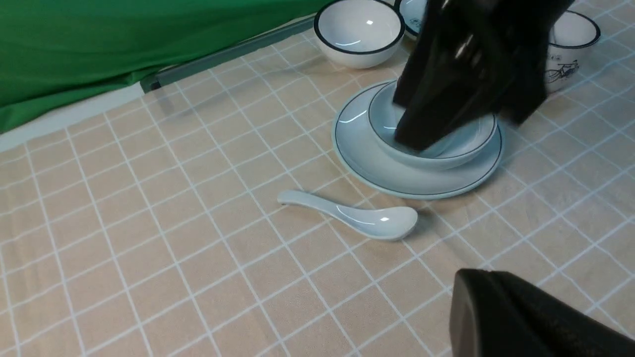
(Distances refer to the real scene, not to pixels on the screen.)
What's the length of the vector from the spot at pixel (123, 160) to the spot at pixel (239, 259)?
Straight line: 196 mm.
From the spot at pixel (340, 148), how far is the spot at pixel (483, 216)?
Looks like 159 mm.
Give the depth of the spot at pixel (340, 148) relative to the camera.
476 mm.
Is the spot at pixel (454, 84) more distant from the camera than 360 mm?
no
